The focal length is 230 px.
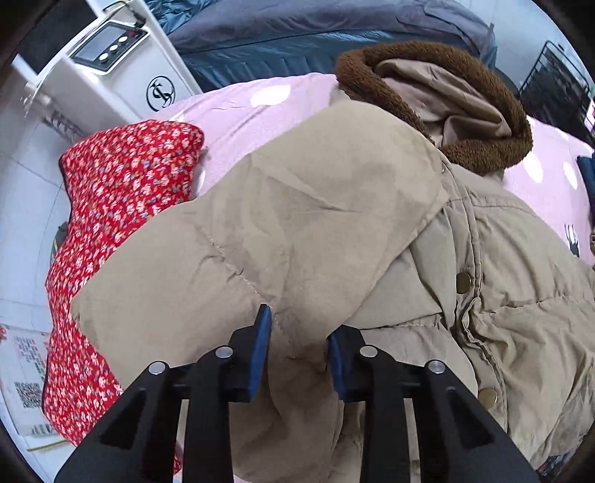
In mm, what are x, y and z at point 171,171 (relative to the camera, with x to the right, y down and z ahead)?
(-139, -86, 216)

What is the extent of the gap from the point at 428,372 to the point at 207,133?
0.384 metres

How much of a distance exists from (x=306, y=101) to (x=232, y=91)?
0.151 m

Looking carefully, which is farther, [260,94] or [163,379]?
[260,94]

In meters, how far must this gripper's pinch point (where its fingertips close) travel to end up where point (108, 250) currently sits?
0.219

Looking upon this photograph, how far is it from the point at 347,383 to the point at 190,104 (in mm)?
486

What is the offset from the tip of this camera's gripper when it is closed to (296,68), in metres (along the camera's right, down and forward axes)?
(-0.002, -0.813, 0.630)

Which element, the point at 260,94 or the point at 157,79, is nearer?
the point at 260,94

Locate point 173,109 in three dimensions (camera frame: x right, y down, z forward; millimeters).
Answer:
(-256, -288, 356)

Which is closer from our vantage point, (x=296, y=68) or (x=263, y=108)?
(x=263, y=108)

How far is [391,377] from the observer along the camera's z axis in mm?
60

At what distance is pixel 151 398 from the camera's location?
4.9 cm

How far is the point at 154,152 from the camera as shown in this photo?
0.213m

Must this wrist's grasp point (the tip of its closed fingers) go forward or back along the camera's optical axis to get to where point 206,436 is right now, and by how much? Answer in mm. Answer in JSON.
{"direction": "back", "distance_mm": 91}

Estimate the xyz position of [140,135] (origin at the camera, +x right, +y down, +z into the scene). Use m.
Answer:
(-0.197, -0.144, 0.211)

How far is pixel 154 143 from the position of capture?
21.4 cm

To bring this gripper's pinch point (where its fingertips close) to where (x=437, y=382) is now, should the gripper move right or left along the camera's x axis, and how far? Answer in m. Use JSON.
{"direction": "right", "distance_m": 0.046}

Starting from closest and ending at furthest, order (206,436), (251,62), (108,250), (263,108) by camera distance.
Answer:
(206,436) < (108,250) < (263,108) < (251,62)

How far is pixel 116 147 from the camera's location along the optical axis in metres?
0.208

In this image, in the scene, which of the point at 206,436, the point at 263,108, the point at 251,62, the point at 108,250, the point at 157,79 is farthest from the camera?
the point at 251,62

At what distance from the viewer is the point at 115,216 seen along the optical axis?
0.198 metres

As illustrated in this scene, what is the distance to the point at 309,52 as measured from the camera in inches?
25.88

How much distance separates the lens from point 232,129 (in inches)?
11.95

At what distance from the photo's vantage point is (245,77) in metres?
0.851

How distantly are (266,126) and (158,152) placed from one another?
157mm

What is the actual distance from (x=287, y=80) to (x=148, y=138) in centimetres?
26.7

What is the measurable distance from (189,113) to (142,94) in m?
0.372
